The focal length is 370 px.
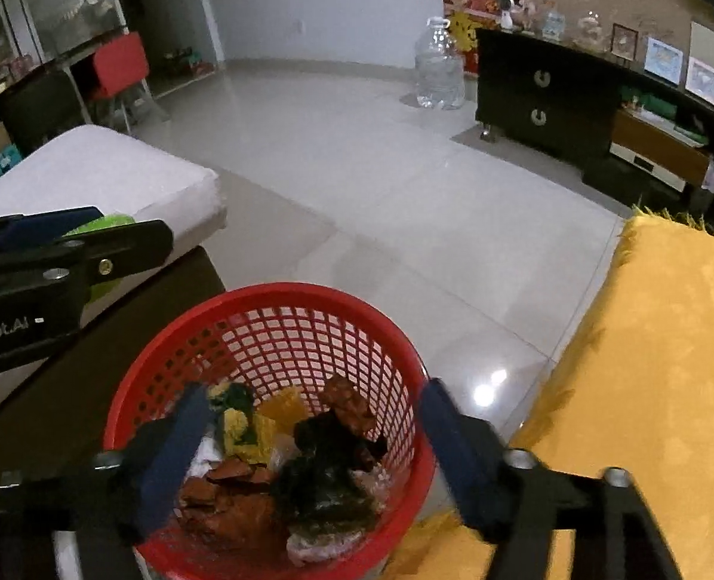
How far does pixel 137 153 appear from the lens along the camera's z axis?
456 mm

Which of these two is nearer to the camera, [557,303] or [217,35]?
[557,303]

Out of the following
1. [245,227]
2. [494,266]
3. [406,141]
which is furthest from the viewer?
[406,141]

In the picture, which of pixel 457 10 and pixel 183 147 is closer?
pixel 457 10

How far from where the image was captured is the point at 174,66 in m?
3.146

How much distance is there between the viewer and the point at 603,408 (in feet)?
0.615

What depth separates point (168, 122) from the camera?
1963mm

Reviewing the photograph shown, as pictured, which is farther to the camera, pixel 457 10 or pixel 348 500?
pixel 457 10

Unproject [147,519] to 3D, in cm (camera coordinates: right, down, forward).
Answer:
(-4.4, 5.0, 5.8)

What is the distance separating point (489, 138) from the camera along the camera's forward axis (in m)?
1.232

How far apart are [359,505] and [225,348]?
0.157 metres

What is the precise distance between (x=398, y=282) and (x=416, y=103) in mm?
1161

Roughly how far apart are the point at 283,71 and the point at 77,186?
2403mm

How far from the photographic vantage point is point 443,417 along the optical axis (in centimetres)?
9.4

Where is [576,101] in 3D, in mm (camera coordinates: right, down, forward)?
(707, -582, 894)

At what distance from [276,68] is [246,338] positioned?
2831 millimetres

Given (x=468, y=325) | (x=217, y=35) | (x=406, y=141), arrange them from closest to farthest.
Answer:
(x=468, y=325), (x=406, y=141), (x=217, y=35)

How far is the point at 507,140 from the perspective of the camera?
1247 millimetres

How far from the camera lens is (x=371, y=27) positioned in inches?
67.49

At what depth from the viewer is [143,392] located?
0.223m

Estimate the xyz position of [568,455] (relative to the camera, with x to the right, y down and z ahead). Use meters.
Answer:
(0.125, 0.094, 0.173)

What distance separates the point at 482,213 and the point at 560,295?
0.327 metres

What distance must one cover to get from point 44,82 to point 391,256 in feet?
6.695
